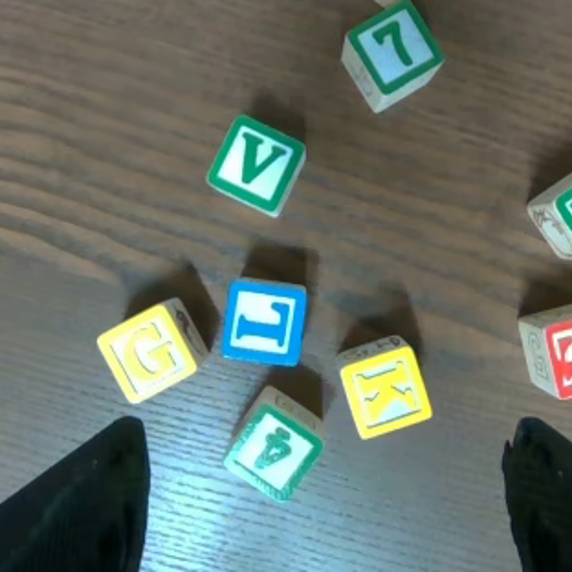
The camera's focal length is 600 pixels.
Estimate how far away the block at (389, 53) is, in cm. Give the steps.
Physical size: about 3.2 cm
Edge pixels: (370, 21), (412, 90)
Size in the image = sqrt((412 - 370)^2 + (90 - 21)^2) = 81 px
Distance from the camera = focal length * physical size / size in the image = 600 * 3.2 / 81 = 23.7 cm
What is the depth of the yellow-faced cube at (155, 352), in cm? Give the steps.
Physical size: about 3.1 cm
Edge pixels: (135, 315), (172, 384)
Size in the image = sqrt((172 - 135)^2 + (384 - 315)^2) = 78 px
Distance from the camera = focal length * physical size / size in the image = 600 * 3.1 / 78 = 23.8 cm
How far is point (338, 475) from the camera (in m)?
0.263
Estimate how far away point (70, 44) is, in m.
0.261
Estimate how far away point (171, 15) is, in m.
0.263
